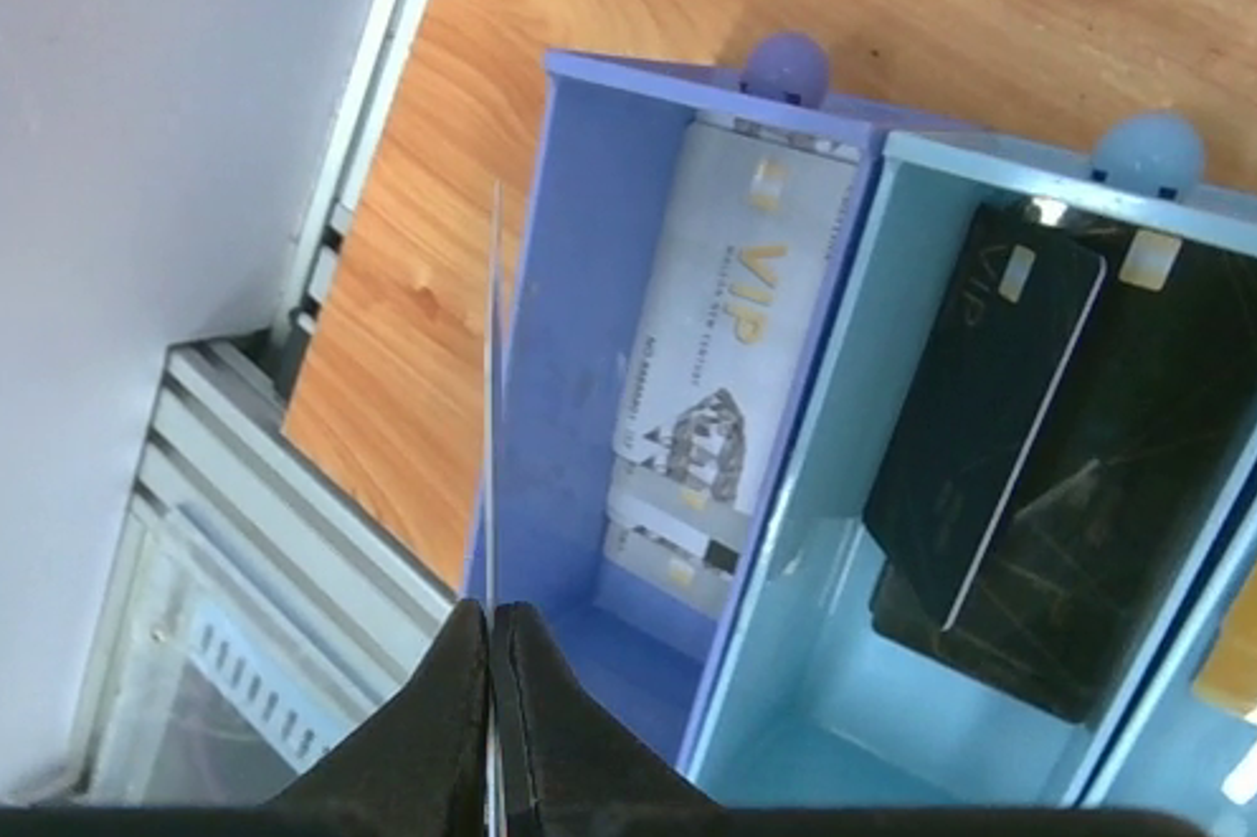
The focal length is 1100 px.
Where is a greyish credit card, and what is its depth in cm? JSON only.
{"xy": [1025, 282], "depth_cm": 23.6}
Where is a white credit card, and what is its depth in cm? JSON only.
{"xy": [748, 244], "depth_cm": 28.3}
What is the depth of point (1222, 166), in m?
0.228
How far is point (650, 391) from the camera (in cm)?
31.2
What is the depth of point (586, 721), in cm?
10.0
